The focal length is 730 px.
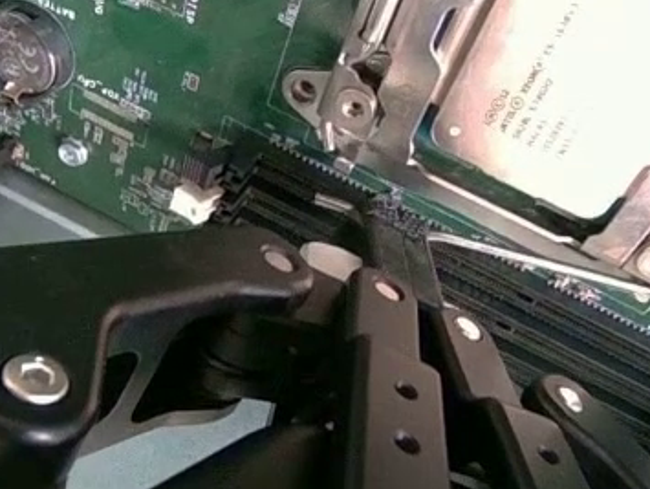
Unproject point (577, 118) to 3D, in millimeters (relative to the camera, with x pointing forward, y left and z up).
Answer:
(133, -46, 23)

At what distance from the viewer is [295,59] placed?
0.156 metres

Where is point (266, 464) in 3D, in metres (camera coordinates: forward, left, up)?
(0.080, 0.007, -0.025)

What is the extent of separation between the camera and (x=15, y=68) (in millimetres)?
175

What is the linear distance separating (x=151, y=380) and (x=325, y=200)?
0.072m

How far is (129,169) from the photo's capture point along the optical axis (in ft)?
0.619

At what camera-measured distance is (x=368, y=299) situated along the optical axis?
0.370 feet

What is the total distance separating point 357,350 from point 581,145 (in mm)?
67

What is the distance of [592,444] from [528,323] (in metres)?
0.067

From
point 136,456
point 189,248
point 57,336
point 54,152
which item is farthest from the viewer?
point 54,152

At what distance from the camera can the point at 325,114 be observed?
0.506ft

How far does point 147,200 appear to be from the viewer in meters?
0.193

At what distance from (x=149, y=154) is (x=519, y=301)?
0.098 m

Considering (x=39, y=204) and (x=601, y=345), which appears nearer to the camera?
(x=601, y=345)

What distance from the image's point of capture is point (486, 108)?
0.138m

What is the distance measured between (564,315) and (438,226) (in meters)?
0.036

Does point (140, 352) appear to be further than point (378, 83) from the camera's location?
No

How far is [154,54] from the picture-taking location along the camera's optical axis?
0.167m

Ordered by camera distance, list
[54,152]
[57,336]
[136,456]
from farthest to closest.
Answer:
[54,152]
[136,456]
[57,336]

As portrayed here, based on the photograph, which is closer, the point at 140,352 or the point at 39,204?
the point at 140,352

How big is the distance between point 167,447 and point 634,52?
0.123 meters

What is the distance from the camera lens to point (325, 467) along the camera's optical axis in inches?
3.28

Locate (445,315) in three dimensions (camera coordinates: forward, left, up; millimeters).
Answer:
(125, -21, -12)
